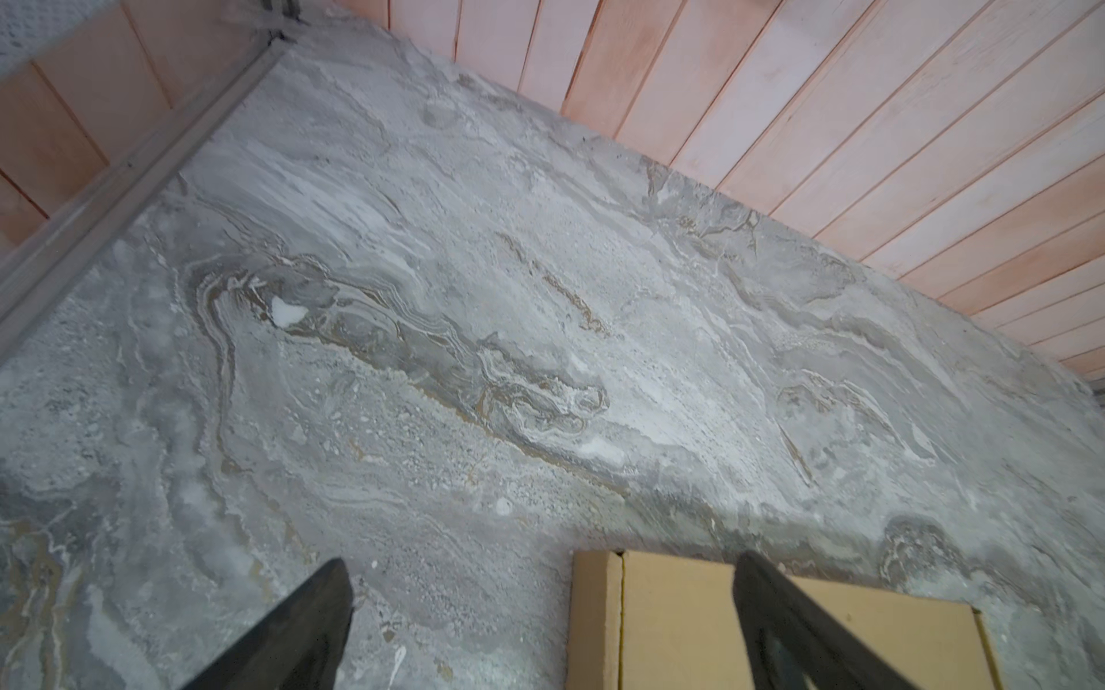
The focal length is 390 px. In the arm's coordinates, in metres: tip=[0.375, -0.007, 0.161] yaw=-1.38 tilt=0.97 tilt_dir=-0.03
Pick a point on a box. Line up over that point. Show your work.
Box: pixel (654, 628)
Where the gripper would land: (456, 573)
Offset right in the image ≈ 0.095 m
Offset up in the image ≈ -0.024 m
Image right, in the arm's axes = (cos(yaw), sin(yaw)) = (cos(-1.38), sin(-1.38)) = (0.190, -0.982)
Image up, in the arm's axes = (-sin(yaw), cos(yaw)) = (0.982, 0.190)
Move = offset right * image right + offset up * image up = 0.095 * (0.190, -0.982) + (-0.024) * (0.982, 0.190) = (-0.006, -0.098) m
Goal = tip + move = (0.375, -0.007) + (-0.006, -0.098) = (0.369, -0.105) m
Distance to move = sqrt((-0.006)^2 + (-0.098)^2) = 0.098 m
Already lined up (within 0.02 m)? 0.098 >= 0.02, so no
